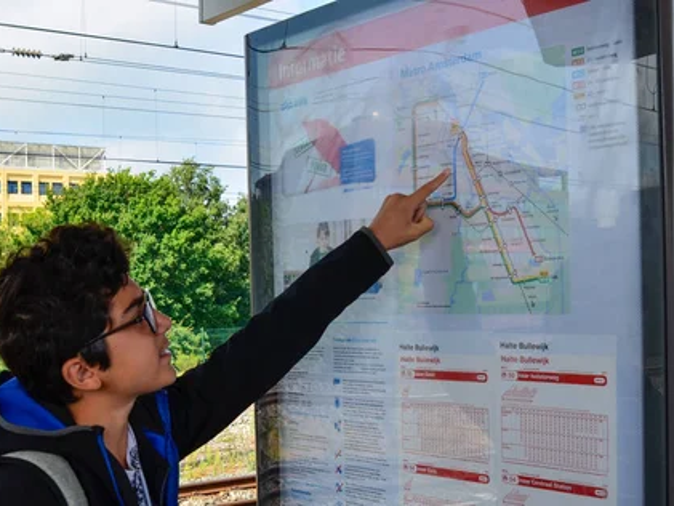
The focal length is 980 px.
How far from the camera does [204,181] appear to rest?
159 feet

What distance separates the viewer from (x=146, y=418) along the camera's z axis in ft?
7.09

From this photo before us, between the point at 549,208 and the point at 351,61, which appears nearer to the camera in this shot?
the point at 549,208

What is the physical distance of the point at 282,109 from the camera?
249 cm

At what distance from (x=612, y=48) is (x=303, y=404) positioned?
1.15 meters

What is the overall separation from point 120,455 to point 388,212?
767 millimetres

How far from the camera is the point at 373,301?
2196mm

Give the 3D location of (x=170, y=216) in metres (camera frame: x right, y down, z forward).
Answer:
(-6.38, -1.38, 37.30)

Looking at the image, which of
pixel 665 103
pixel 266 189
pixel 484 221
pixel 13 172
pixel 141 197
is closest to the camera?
pixel 665 103

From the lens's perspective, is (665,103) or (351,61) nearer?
(665,103)

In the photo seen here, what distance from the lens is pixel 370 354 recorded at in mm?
2207

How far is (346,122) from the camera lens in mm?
2293

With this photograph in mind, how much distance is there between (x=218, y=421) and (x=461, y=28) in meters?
1.05

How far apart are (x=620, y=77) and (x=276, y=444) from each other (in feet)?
4.31

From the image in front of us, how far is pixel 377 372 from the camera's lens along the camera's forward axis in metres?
2.19

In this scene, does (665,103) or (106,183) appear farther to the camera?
(106,183)

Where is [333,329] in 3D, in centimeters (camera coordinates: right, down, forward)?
(-1, 18, 231)

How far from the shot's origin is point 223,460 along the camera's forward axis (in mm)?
12841

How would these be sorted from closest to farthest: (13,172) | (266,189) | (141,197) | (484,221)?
(484,221), (266,189), (141,197), (13,172)

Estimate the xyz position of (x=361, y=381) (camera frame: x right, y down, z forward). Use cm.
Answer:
(5, 29, 223)

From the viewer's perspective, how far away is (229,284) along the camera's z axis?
117 ft

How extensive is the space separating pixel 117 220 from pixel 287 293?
36.7 metres

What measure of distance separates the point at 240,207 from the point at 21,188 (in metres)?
23.7
